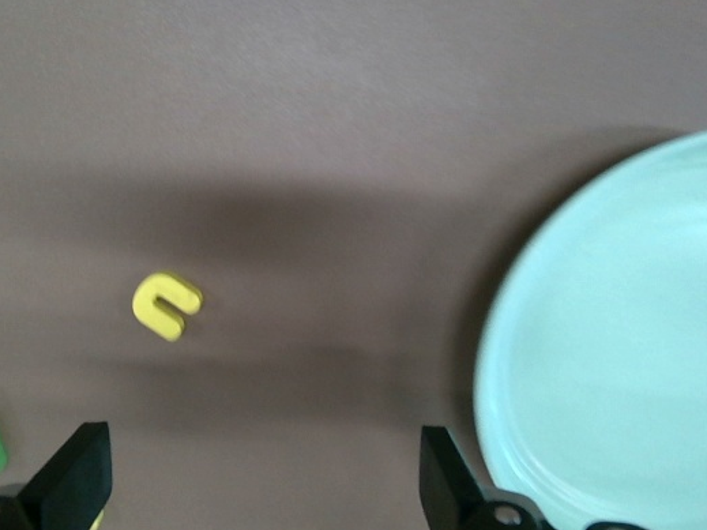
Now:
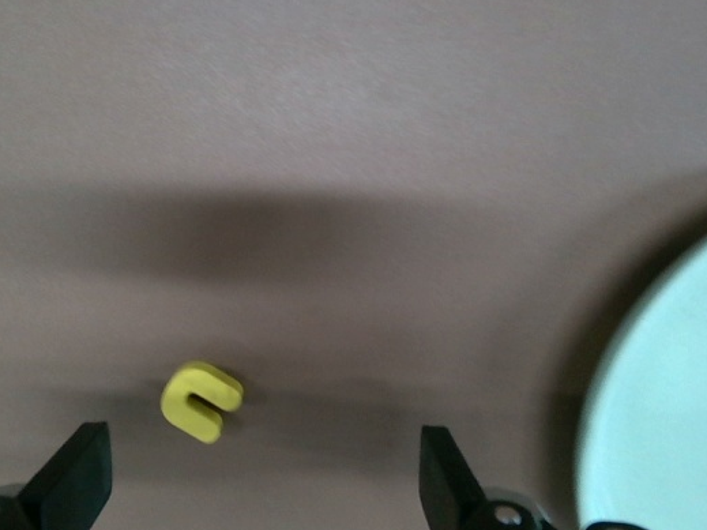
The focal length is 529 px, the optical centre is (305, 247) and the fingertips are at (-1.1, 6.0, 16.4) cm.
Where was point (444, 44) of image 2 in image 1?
[385, 7]
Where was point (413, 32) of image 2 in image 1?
out of view
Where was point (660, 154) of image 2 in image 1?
[567, 113]
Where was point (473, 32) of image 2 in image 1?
out of view
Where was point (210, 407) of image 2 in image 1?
[173, 309]
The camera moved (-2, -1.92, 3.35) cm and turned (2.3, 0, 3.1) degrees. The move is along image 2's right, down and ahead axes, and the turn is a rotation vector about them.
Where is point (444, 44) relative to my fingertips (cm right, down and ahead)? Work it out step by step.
Match in image 1: (385, 7)
Lens distortion: small
With the camera's turn undone = (385, 7) rotated by (-2.3, 0, -3.1) degrees = (371, 28)
Disparity in x = 371 - 444 = -73 px
Pixels from centre = 371 - 305 = 66 px
Depth = (focal length * move right - pixels from centre * move ahead) / disparity = (529 * (-2) - 66 * 3.35) / (-73) = (-1058 - 221.1) / (-73) = -1279.1 / (-73) = 17.5 cm
Right of the camera = (x - centre x) * depth / focal length = (444 - 305) * 17.5 / 529 = 4.6 cm
Down from the camera = (y - centre y) * depth / focal length = (44 - 247) * 17.5 / 529 = -6.7 cm
From the fingertips = (right, down, depth) - fingertips = (4.6, -6.7, 17.5) - (-1.1, 6.0, 16.4) = (5.7, -12.7, 1.1) cm
Is that point where the fingertips would close? no
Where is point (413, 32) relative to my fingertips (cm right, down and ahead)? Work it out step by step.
Match in image 1: out of view, so can't triangulate
Depth by eye ≈ 17.5 cm
Right of the camera = (x - centre x) * depth / focal length = (413 - 305) * 17.5 / 529 = 3.6 cm
Down from the camera = (y - centre y) * depth / focal length = (32 - 247) * 17.5 / 529 = -7.1 cm
From the fingertips = (right, down, depth) - fingertips = (3.6, -7.1, 17.5) - (-1.1, 6.0, 16.4) = (4.7, -13.1, 1.1) cm
Is that point where the fingertips would close? no
